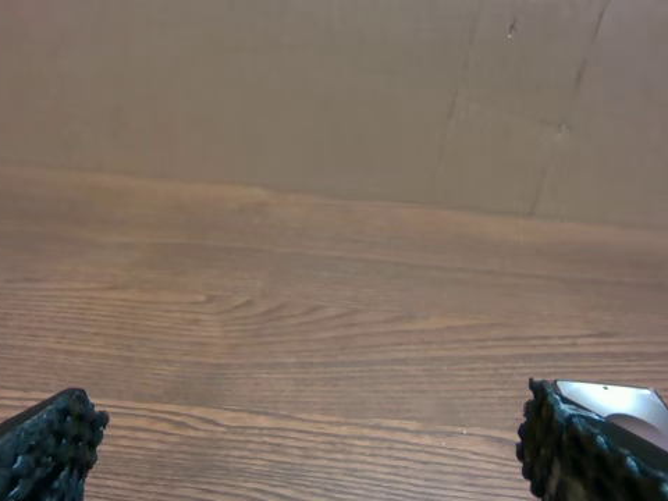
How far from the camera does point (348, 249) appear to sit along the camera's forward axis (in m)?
0.50

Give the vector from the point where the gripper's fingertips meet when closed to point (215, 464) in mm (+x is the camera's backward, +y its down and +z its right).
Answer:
(-168, 92, -65)

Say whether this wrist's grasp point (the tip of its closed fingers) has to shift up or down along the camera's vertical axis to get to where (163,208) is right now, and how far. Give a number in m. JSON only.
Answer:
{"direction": "up", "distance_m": 0.085}

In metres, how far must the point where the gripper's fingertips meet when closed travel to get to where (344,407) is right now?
0.23

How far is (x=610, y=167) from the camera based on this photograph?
0.62 metres

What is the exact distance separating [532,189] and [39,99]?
668mm

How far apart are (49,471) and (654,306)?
1.803 ft

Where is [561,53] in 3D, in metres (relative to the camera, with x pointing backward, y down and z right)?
(-0.551, -0.236, 0.272)

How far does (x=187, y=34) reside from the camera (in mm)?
530

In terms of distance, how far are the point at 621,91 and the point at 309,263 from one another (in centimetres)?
45.0

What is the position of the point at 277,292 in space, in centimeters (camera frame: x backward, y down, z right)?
(-41.7, 3.9, -5.3)

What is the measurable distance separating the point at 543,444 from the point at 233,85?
556mm

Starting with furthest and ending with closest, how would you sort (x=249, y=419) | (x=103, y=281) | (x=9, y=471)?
(x=103, y=281), (x=249, y=419), (x=9, y=471)

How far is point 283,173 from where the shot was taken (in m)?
0.62

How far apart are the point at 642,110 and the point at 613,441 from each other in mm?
654

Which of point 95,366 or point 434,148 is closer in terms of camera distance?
point 95,366

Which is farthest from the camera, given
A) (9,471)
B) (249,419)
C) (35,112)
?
(35,112)

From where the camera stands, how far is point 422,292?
0.45 metres

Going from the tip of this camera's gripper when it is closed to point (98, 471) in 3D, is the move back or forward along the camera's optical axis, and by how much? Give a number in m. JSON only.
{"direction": "forward", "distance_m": 0.154}

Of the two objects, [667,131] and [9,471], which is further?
[667,131]

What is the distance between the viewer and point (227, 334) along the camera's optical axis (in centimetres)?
36.0

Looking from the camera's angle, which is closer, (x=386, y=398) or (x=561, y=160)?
(x=386, y=398)

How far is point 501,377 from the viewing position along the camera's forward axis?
0.36 metres

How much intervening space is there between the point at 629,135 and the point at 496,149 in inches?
6.76

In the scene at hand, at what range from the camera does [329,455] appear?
0.28 metres

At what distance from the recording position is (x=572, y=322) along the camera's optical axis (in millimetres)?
432

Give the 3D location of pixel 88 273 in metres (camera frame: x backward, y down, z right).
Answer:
(-0.407, 0.021, -0.228)
